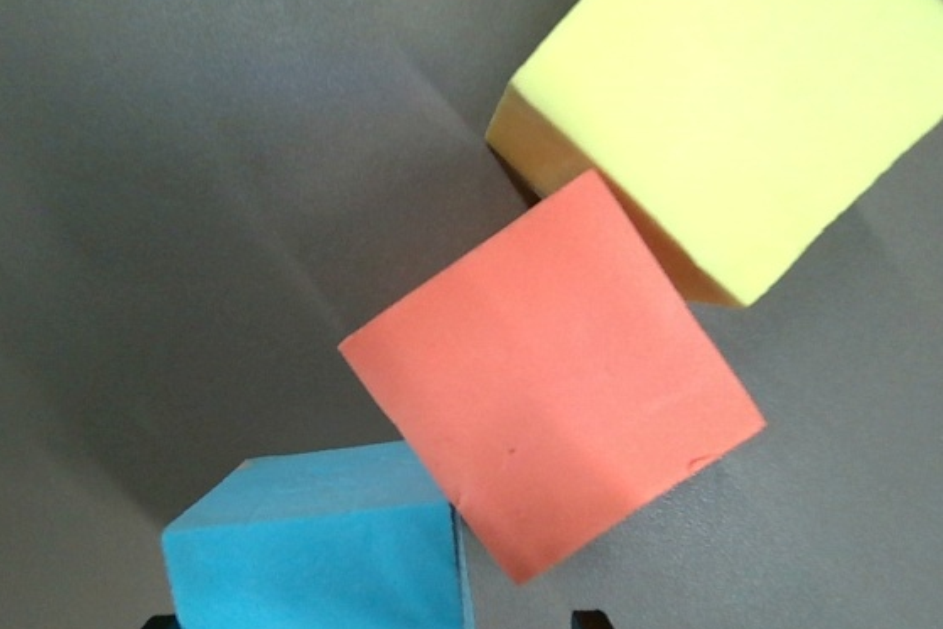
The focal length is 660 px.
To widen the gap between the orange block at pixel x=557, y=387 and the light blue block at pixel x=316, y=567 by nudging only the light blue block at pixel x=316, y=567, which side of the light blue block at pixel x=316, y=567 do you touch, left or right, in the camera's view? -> right
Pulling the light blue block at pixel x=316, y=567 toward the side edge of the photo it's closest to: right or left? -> left
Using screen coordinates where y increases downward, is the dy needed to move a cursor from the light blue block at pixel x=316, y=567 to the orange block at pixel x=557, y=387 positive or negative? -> negative
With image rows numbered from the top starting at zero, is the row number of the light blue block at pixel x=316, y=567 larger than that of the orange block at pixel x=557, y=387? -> yes
